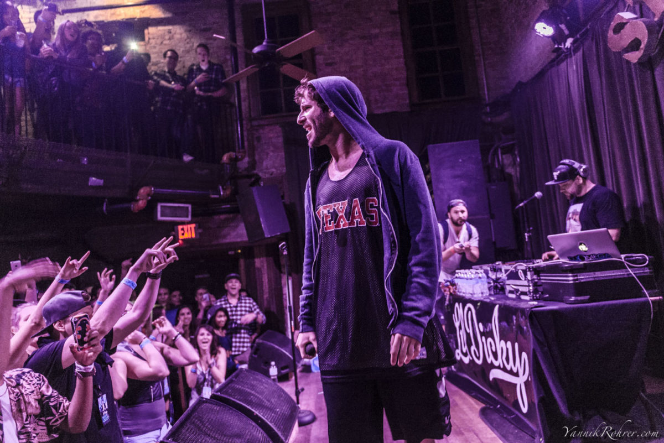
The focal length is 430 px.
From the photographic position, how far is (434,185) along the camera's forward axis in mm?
6672

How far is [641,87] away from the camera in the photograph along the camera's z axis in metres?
4.44

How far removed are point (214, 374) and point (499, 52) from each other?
774 cm

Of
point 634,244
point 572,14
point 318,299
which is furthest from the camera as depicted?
point 572,14

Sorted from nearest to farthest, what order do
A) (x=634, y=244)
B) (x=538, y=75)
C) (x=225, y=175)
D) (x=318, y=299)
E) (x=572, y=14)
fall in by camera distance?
(x=318, y=299)
(x=634, y=244)
(x=572, y=14)
(x=538, y=75)
(x=225, y=175)

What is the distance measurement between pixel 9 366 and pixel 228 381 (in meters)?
1.36

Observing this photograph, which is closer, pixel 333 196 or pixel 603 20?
pixel 333 196

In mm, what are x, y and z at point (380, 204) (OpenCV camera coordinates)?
(164, -56, 1441)

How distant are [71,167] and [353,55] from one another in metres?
5.47

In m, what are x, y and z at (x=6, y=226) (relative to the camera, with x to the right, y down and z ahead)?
(-4.92, 0.08, 6.52)

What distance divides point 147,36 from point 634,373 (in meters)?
9.61

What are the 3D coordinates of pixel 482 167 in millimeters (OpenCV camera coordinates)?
(2365, -845, 6781)

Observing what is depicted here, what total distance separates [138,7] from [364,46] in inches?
186

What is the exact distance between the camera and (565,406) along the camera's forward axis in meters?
2.56

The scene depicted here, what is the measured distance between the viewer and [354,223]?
149 cm

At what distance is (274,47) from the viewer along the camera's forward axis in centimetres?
568

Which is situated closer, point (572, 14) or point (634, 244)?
point (634, 244)

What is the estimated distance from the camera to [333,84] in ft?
5.23

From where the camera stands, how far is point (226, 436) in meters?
2.48

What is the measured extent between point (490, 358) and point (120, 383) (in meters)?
2.68

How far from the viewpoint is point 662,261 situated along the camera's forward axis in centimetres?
432

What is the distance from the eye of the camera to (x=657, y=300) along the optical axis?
2668 mm

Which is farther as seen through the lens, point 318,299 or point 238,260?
point 238,260
